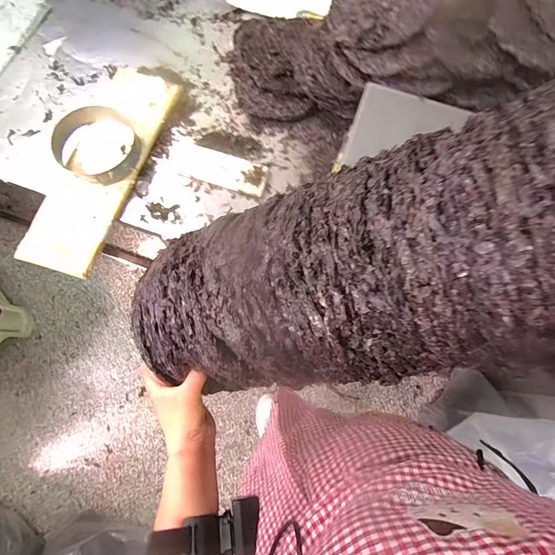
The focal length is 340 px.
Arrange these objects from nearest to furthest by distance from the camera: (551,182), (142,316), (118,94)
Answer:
(551,182) < (142,316) < (118,94)

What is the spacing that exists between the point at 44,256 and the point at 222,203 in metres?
0.375

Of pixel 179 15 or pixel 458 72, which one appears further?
pixel 179 15

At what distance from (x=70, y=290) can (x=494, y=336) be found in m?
1.468

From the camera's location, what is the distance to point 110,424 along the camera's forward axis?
1.199 m

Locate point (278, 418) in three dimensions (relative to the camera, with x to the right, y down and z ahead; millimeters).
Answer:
(2, 266, 636)

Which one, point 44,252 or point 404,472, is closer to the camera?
point 404,472

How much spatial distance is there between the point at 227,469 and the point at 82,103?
1183mm

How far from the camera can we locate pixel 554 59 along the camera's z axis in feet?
1.875

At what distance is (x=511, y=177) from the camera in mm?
196

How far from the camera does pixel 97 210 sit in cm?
70.7

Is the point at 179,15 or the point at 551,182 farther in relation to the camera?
the point at 179,15

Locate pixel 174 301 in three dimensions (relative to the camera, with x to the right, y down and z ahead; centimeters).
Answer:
(-10.5, 2.5, 34.6)

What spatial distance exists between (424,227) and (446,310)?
0.056 meters

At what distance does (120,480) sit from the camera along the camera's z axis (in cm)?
115.2

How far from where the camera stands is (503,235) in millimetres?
197

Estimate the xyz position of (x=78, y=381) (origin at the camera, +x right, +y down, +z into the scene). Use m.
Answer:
(-0.725, 0.379, 1.231)

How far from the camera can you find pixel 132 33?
33.78 inches

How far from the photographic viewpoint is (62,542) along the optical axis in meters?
1.039

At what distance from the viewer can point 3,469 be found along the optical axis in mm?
1177

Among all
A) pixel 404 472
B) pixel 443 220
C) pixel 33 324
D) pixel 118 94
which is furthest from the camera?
pixel 33 324

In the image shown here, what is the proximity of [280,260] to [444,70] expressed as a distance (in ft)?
1.902

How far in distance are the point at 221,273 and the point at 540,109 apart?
254 mm
